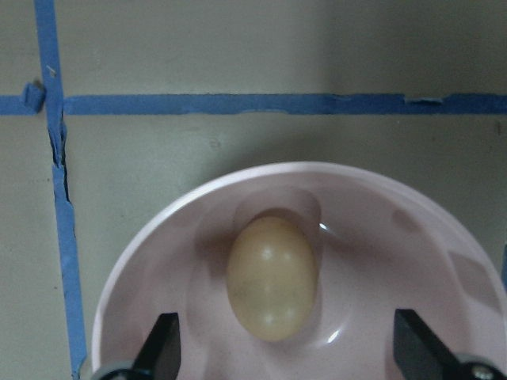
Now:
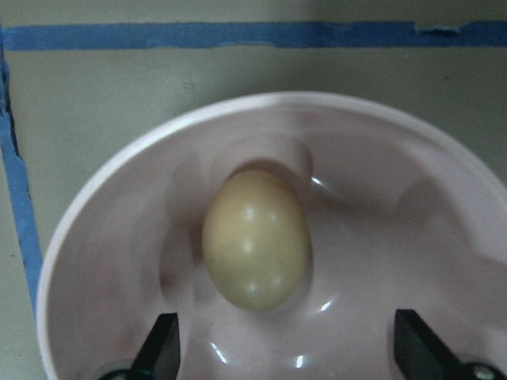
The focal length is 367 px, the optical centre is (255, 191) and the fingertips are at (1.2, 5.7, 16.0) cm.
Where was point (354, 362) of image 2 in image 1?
out of view
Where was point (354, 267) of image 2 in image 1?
[357, 303]
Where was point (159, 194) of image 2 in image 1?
[189, 237]
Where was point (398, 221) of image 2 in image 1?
[392, 261]
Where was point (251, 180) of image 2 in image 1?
[269, 225]
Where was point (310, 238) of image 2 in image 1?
[319, 275]
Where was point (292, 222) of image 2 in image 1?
[304, 261]
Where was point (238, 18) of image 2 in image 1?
[257, 90]
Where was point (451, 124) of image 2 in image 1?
[438, 177]
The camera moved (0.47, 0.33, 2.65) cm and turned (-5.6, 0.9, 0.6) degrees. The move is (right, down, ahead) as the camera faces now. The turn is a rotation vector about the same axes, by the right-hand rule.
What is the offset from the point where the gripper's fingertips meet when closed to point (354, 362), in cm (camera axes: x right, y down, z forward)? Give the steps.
Same point in image 1: out of view, so can't triangulate
Depth ≈ 16.0 cm
Right of the camera = (x - centre x) · depth / focal length = (354 - 255) · 16.0 / 367 = 4.3 cm
Down from the camera = (y - centre y) · depth / focal length = (362 - 191) · 16.0 / 367 = 7.5 cm
From the fingertips = (right, down, depth) - fingertips = (4.3, 7.5, 16.0) - (1.2, 5.7, 16.0) = (3.1, 1.8, 0.0) cm
Between the fingers? maybe
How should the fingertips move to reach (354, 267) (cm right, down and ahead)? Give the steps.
Same point in image 1: (357, 303)
Lens distortion: small
Corrected for the turn = (357, 303) rotated by (5.6, -0.9, -0.6) degrees = (349, 263)
Parallax in x = 349 - 354 = -5 px, too small to triangulate
Depth ≈ 16.7 cm
Right of the camera = (x - centre x) · depth / focal length = (354 - 255) · 16.7 / 367 = 4.5 cm
Down from the camera = (y - centre y) · depth / focal length = (267 - 191) · 16.7 / 367 = 3.5 cm
From the fingertips = (right, down, depth) - fingertips = (4.5, 3.5, 16.7) - (1.2, 5.7, 16.0) = (3.3, -2.2, 0.7) cm
Between the fingers? no
